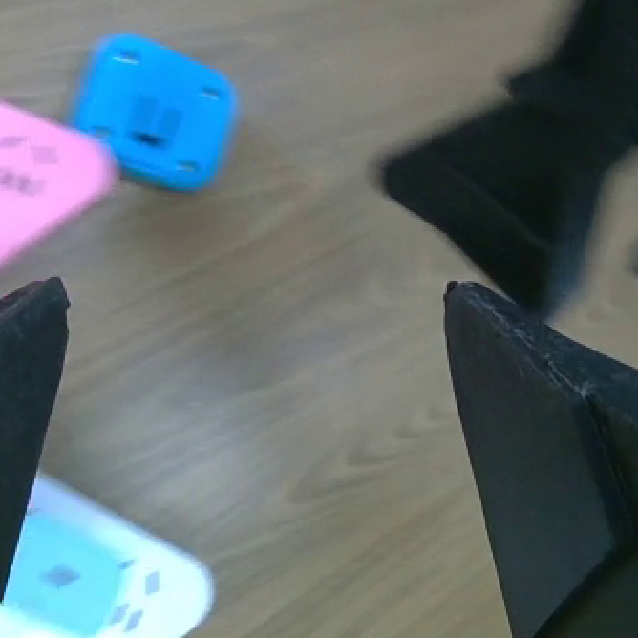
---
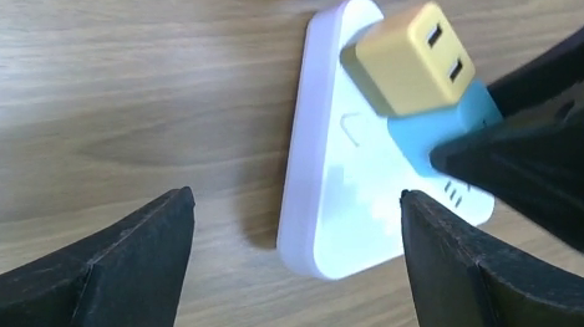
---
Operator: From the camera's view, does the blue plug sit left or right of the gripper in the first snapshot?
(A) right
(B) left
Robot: B
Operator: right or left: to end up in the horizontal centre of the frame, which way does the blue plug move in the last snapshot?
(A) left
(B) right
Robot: A
